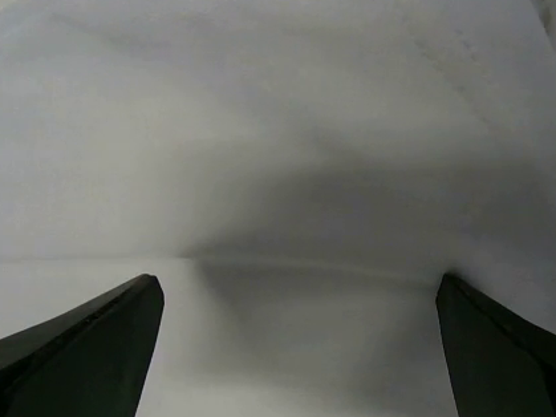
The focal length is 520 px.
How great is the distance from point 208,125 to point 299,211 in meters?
0.035

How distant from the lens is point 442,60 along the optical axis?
0.404 ft

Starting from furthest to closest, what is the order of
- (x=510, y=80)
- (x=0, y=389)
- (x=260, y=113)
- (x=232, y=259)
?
(x=232, y=259)
(x=260, y=113)
(x=510, y=80)
(x=0, y=389)

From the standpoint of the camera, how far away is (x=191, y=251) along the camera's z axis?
0.545 ft

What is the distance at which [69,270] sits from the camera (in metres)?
0.185

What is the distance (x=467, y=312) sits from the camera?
120mm

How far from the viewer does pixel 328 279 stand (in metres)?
0.154

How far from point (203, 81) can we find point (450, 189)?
0.236 ft

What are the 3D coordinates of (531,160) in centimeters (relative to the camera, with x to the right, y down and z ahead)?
(6.3, -1.2, 12.5)

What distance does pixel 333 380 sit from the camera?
0.168m

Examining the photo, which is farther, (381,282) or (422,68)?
(381,282)

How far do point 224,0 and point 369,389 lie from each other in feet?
0.405

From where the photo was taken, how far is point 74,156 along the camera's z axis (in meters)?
0.166

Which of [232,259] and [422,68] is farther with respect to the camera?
[232,259]

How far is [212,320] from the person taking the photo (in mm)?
174

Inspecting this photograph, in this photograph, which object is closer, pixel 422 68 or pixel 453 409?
pixel 422 68

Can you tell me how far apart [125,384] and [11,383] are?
47 mm

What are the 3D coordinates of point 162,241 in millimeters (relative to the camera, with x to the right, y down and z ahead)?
(-36, 10, 168)

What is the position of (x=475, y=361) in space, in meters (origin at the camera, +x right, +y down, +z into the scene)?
(0.045, 0.035, 0.113)

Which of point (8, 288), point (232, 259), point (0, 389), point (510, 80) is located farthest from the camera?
point (8, 288)

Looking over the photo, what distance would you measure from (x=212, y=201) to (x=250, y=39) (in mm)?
48

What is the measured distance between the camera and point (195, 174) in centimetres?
15.5

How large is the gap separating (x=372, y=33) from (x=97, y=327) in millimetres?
91
